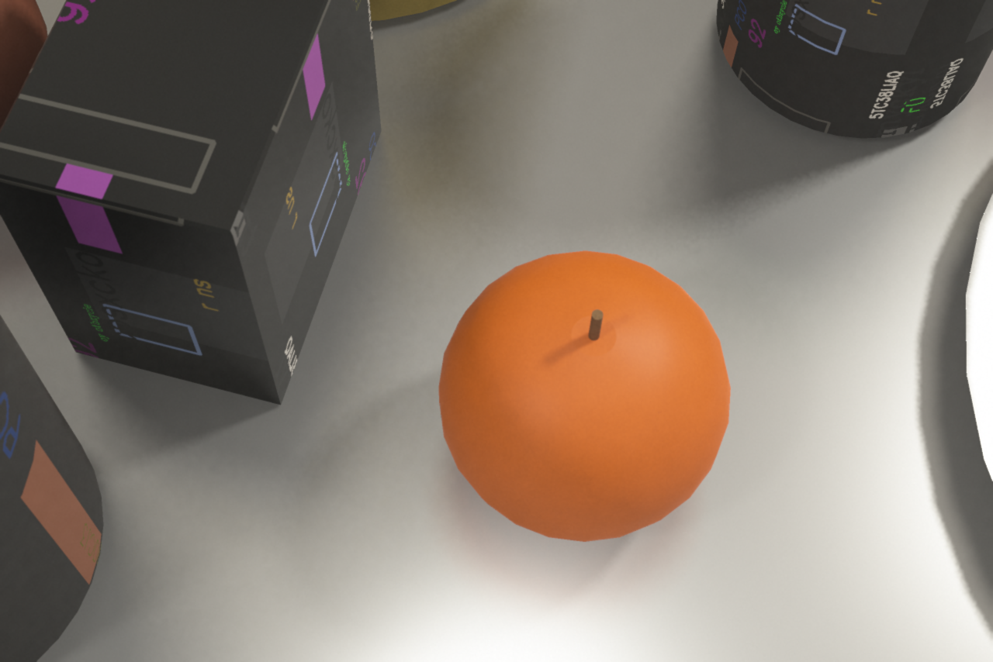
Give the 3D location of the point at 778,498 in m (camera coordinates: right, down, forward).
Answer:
(0.072, 0.043, 0.374)

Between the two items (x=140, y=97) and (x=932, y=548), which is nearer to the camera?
(x=140, y=97)

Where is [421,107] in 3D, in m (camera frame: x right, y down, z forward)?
(-0.022, -0.065, 0.426)

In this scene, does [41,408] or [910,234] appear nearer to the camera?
[41,408]

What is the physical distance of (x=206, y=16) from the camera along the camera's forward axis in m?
0.33

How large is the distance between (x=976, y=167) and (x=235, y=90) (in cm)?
21.9

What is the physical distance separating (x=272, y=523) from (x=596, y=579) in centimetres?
8.2

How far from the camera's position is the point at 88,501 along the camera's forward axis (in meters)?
0.35

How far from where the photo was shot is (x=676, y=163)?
41.9 centimetres

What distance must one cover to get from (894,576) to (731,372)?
0.219 feet

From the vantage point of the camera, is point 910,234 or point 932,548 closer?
point 932,548

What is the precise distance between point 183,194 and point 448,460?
107 millimetres

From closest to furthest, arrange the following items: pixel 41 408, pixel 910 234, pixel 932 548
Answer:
pixel 41 408 < pixel 932 548 < pixel 910 234

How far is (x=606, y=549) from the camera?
0.37 m

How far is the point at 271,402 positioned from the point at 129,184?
0.09 metres

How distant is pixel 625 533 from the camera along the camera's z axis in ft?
1.11

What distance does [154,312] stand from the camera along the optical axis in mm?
351

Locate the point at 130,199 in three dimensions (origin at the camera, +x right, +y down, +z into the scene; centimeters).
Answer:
(-7.7, -2.8, 30.7)

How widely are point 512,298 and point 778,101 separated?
0.13m

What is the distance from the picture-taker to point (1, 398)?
28.3cm

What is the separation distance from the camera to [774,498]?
0.37 m

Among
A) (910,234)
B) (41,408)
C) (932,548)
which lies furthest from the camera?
(910,234)

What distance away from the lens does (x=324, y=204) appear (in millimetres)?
376
